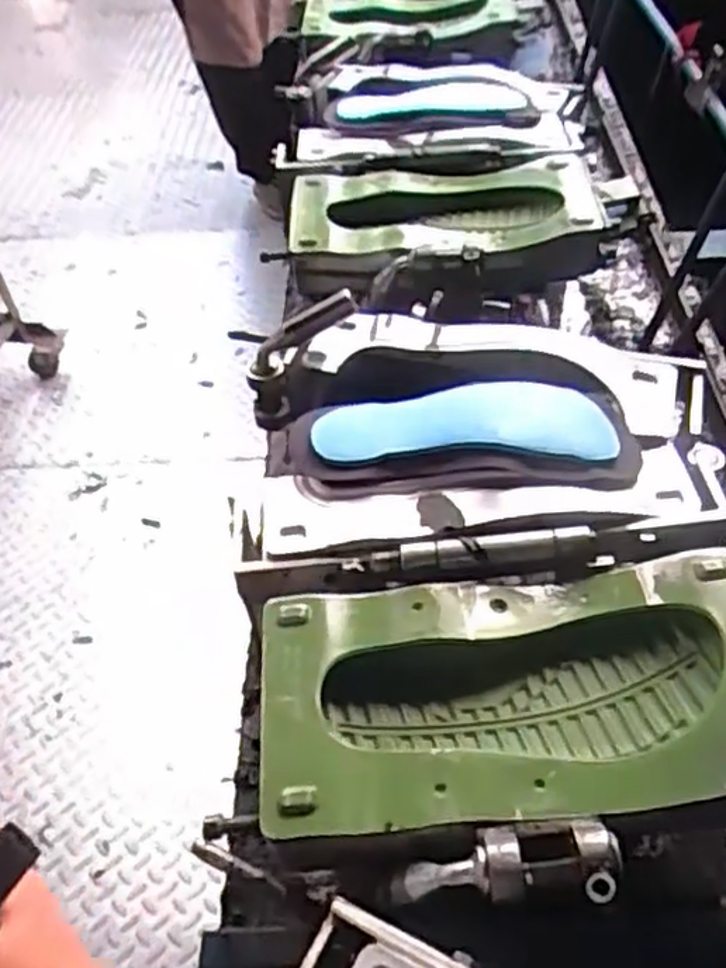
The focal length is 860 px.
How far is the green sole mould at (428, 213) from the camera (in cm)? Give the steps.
Endpoints: (289, 225), (600, 199)
True size ≈ 35.3 cm
Size in the image = √((600 − 289)² + (225 − 199)²) = 312 px
Depth = focal length × true size ÷ size in the image = 860 × 35.3 ÷ 312 = 97.3 cm
